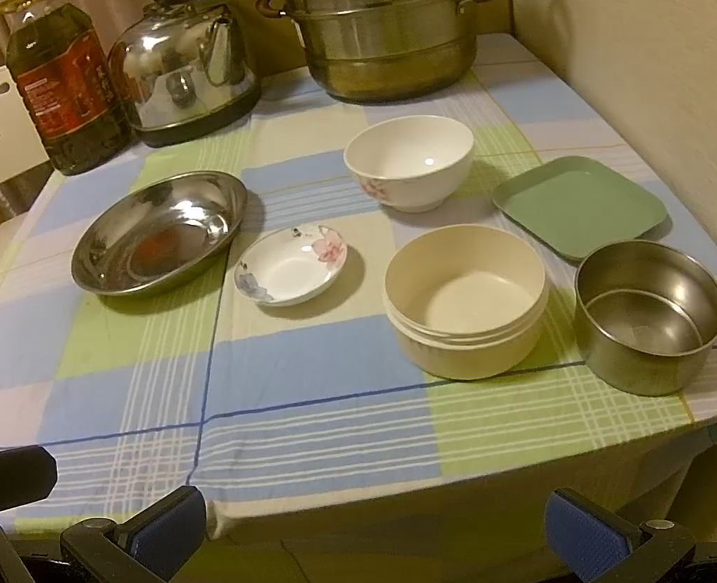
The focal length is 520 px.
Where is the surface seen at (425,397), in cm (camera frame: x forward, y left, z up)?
(36.2, -4.7, -7.3)

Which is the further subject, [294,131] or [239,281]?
[294,131]

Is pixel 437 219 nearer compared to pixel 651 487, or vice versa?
pixel 651 487

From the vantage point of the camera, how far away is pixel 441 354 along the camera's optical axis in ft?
1.138

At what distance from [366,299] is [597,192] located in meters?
0.259

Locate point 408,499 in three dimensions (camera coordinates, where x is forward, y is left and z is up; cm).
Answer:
(31.8, -3.2, -13.2)

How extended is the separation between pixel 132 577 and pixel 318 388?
0.322 m

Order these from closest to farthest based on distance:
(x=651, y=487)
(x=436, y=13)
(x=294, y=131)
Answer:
(x=651, y=487) < (x=436, y=13) < (x=294, y=131)

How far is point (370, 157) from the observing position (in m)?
0.532

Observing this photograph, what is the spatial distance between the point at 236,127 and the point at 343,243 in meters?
0.409

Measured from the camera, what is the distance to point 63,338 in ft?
1.645

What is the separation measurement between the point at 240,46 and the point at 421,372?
2.105ft

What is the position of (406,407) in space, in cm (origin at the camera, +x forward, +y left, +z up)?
(35.9, -3.3, -8.0)

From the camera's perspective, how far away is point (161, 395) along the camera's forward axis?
41.7 centimetres

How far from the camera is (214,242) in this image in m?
0.546

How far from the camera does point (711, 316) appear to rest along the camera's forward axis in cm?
32.3

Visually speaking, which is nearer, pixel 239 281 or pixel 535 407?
pixel 535 407

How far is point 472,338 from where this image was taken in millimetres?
332

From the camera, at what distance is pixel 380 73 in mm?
685

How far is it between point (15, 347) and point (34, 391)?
97 mm

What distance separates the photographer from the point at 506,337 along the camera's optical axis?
332mm

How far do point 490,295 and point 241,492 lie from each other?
0.245 metres

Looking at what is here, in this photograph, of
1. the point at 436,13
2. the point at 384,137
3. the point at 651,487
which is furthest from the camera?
the point at 436,13
